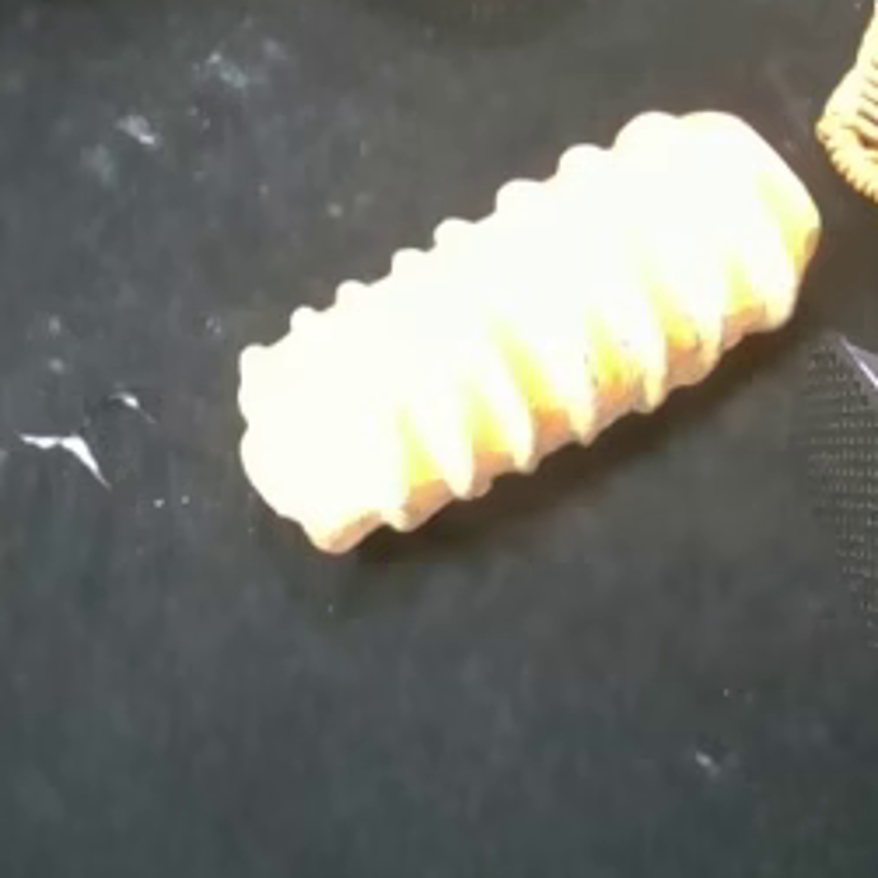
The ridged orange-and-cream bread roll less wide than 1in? No.
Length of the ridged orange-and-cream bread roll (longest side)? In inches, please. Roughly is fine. 6in.
